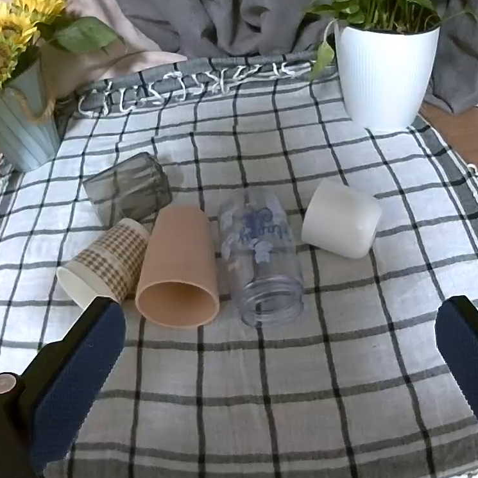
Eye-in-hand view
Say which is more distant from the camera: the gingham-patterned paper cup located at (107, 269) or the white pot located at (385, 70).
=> the white pot
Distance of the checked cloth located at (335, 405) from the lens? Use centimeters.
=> 28.7 cm
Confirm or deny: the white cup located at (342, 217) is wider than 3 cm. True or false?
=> true
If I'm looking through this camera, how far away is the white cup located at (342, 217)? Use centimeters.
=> 36.1 cm
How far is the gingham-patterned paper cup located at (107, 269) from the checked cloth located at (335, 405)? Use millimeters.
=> 235 mm
